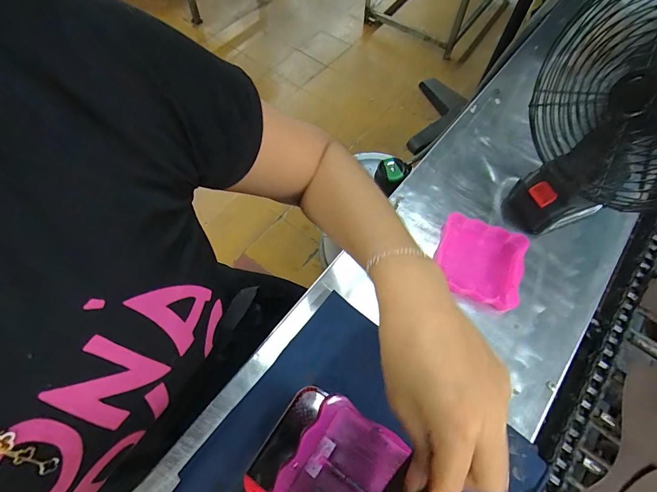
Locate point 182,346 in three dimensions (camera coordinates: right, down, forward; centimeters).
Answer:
(-10.0, 6.8, 24.1)

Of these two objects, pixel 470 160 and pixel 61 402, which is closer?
pixel 61 402

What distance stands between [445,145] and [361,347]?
355mm

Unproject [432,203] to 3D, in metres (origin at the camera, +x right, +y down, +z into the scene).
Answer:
(0.146, -0.060, 0.507)

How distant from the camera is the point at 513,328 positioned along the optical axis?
438 mm

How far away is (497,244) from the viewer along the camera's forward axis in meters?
0.48

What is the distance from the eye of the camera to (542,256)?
0.49 meters

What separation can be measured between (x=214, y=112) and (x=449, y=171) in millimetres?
406

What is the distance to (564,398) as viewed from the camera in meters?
0.42

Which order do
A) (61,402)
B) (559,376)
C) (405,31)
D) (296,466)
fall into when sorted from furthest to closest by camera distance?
(405,31)
(559,376)
(296,466)
(61,402)

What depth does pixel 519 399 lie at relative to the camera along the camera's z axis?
40.5cm

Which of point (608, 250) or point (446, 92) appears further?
point (446, 92)

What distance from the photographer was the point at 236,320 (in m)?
0.47

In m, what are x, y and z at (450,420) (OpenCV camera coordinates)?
(0.063, 0.091, 0.185)

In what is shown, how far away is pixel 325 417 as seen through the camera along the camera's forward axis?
0.27 m

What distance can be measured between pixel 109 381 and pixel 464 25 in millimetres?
2094

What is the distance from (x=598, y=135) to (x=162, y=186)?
43.8cm

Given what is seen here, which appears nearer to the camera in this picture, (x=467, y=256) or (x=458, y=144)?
(x=467, y=256)

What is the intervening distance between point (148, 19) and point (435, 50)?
1.92 m

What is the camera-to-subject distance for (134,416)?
233mm

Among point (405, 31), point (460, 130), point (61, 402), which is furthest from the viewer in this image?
point (405, 31)

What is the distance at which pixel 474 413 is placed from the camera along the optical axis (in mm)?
185

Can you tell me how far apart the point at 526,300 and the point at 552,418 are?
5.43 inches
